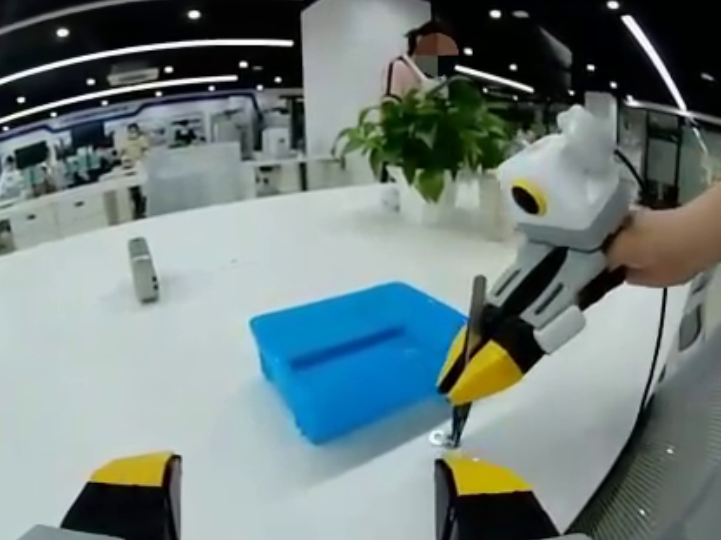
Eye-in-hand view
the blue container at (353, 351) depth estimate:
0.35 m
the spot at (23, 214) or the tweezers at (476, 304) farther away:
the spot at (23, 214)
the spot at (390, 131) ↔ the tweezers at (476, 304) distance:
0.61 m
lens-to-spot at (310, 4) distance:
3.20 m
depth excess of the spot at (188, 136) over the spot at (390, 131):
3.68 m
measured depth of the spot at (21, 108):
3.17 m
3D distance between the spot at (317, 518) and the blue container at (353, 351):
0.18 m
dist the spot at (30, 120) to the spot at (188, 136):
2.58 m
